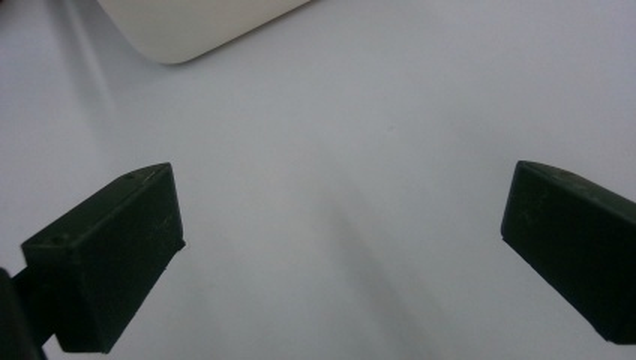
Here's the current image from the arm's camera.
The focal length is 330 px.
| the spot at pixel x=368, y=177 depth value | 20cm |
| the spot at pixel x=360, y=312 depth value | 17cm |
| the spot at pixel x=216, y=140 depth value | 22cm |
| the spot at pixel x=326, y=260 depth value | 18cm |
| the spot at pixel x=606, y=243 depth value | 6cm |
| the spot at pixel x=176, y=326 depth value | 17cm |
